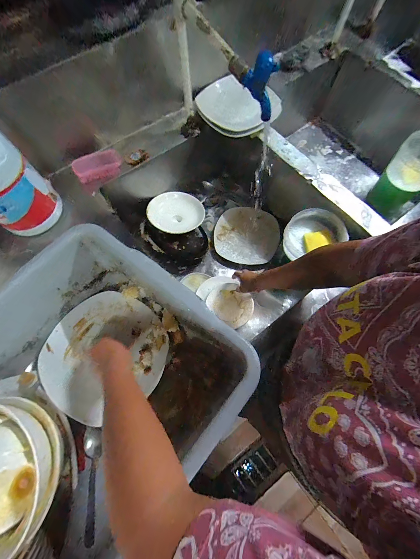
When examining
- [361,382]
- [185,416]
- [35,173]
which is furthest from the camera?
[35,173]

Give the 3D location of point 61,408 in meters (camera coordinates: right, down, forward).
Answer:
(-0.277, 0.244, 0.405)

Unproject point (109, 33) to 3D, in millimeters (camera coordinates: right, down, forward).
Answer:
(-246, -597, 599)

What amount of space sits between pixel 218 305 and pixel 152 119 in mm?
656

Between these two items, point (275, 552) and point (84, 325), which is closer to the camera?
point (275, 552)

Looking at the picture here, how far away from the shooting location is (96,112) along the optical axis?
74.4 centimetres

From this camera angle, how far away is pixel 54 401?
0.414 metres

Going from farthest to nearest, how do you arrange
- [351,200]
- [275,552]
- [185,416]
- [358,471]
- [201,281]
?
1. [201,281]
2. [351,200]
3. [185,416]
4. [358,471]
5. [275,552]

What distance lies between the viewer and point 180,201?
84.2 cm

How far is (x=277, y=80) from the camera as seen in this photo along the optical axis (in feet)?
2.978

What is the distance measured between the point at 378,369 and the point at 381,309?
56 millimetres

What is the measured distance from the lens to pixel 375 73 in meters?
0.868

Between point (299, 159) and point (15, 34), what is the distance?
797 millimetres

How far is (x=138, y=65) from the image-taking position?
0.663 m

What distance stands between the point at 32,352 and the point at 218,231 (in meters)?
0.690

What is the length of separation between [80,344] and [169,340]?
197 mm

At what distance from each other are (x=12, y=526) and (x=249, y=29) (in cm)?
118.3

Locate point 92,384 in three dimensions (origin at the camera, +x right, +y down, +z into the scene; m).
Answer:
(-0.238, 0.215, 0.441)

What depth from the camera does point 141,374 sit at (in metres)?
0.439

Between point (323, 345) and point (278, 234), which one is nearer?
point (323, 345)

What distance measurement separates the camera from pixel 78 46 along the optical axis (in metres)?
0.635

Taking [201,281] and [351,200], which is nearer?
[351,200]

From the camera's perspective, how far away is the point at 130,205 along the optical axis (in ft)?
2.813
